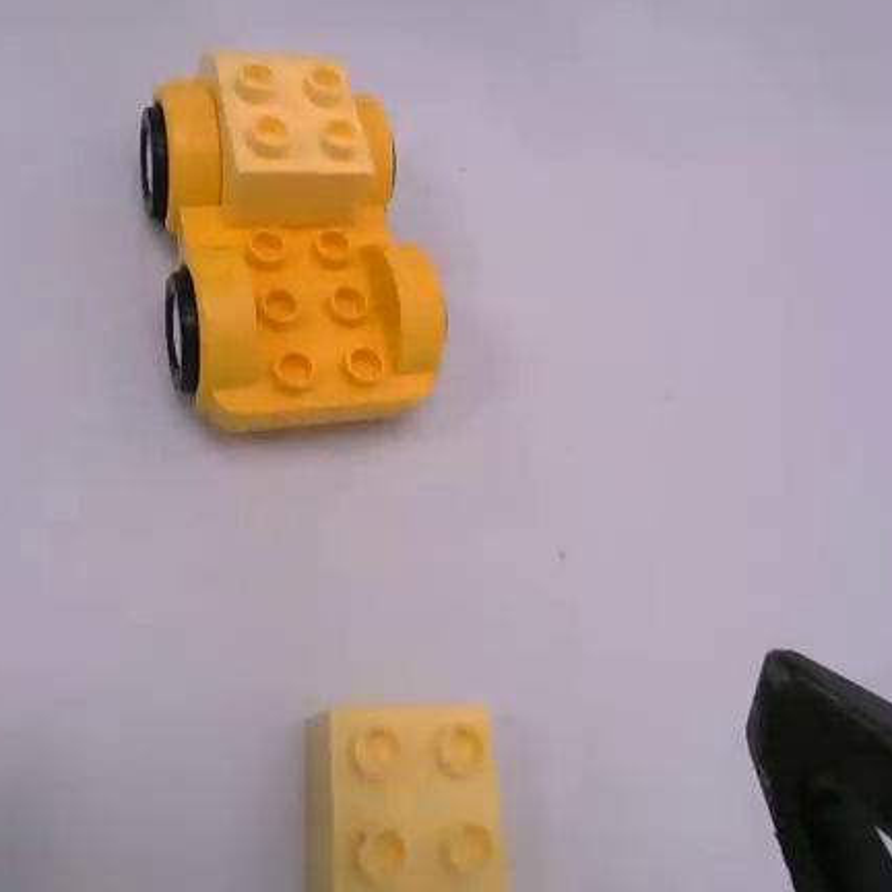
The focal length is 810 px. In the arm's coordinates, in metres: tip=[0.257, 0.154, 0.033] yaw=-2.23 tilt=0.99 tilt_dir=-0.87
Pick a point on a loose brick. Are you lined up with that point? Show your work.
Loose brick: at (407, 802)
Spot straight below the gripper: (250, 763)
Error right in the picture ≈ 0.025 m
Error up in the picture ≈ -0.007 m
Picture right, in the arm's axes = (cos(yaw), sin(yaw)) = (cos(-2.23), sin(-2.23)) = (-0.612, -0.790)
Picture up, in the arm's axes = (-sin(yaw), cos(yaw)) = (0.790, -0.612)
Move = error right * picture right + error up * picture up = 0.025 * (-0.612, -0.790) + (-0.007) * (0.790, -0.612) = (-0.021, -0.015) m
Target = tip + move = (0.257, 0.154) + (-0.021, -0.015) = (0.236, 0.139) m
Length of the move = sqrt((-0.021)^2 + (-0.015)^2) = 0.026 m
Lined up (within 0.02 m)? 0.026 >= 0.02, so no
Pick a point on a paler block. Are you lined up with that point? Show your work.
Paler block: at (300, 180)
Spot straight below the gripper: (250, 763)
Error right in the picture ≈ -0.002 m
Error up in the picture ≈ 0.114 m
Picture right, in the arm's axes = (cos(yaw), sin(yaw)) = (cos(-2.23), sin(-2.23)) = (-0.612, -0.790)
Picture up, in the arm's axes = (-sin(yaw), cos(yaw)) = (0.790, -0.612)
Move = error right * picture right + error up * picture up = -0.002 * (-0.612, -0.790) + 0.114 * (0.790, -0.612) = (0.091, -0.068) m
Target = tip + move = (0.257, 0.154) + (0.091, -0.068) = (0.348, 0.086) m
Length of the move = sqrt(0.091^2 + (-0.068)^2) = 0.114 m
Lined up (within 0.02 m)? 0.114 >= 0.02, so no
